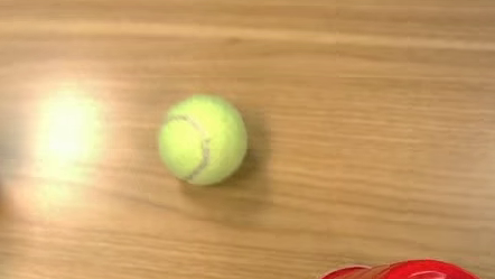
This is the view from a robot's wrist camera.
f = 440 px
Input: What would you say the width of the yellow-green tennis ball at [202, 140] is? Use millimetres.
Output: 64 mm
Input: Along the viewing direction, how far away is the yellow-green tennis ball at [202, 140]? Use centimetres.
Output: Approximately 29.1 cm.
